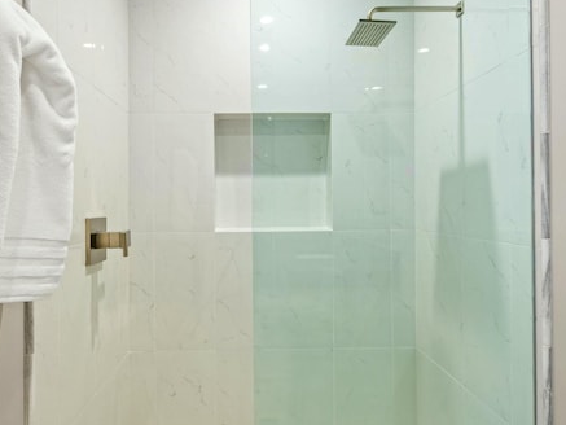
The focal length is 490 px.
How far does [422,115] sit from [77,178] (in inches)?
35.5

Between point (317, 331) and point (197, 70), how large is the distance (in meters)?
1.15

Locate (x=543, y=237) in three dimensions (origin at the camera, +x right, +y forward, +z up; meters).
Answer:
(0.59, 1.15, -0.06)

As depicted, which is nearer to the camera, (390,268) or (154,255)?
(390,268)

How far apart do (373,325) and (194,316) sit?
0.90m

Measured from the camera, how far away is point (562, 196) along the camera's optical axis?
113cm

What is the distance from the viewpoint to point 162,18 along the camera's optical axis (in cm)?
188

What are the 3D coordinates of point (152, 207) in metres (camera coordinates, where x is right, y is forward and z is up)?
(-0.51, 1.89, 0.02)

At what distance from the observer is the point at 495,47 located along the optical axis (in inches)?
47.2

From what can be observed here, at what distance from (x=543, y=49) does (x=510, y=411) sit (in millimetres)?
847

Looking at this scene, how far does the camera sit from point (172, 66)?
73.9 inches

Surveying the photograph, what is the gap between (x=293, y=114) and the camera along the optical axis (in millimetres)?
1169

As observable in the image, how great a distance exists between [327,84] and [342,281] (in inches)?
18.8

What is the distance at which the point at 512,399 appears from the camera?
3.94 feet

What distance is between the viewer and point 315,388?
1.22 m

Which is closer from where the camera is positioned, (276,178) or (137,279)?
(276,178)

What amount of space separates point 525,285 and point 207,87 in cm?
129

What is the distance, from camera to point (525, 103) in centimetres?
118

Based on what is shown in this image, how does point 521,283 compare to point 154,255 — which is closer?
point 521,283

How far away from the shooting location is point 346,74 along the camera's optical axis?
3.90 ft

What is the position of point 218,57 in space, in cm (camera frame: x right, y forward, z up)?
(-25, 189, 60)
